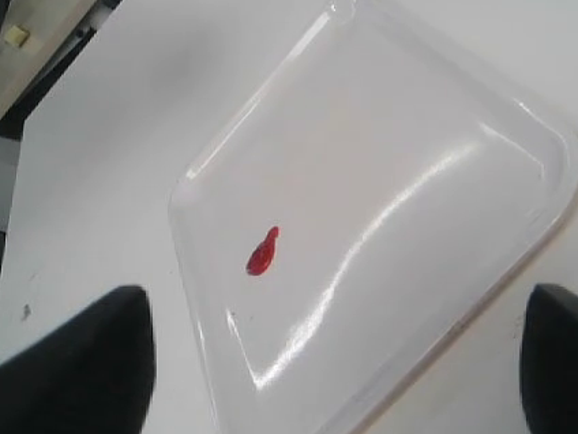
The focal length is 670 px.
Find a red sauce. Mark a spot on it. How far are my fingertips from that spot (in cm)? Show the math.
Where the fingertips would meet: pixel (334, 368), depth: about 12.0 cm
Red sauce: pixel (262, 258), depth: about 35.7 cm
Forward = object depth - fingertip depth = 35.7 - 12.0 = 23.7 cm
Right of the fingertips: about -3.5 cm
Down from the fingertips: about 0.8 cm
Distance = sqrt(forward^2 + right^2 + down^2) = sqrt(23.7^2 + (-3.5)^2 + 0.8^2) = 24.0 cm
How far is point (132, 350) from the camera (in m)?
0.110
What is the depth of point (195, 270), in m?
0.401
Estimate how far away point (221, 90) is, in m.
0.513
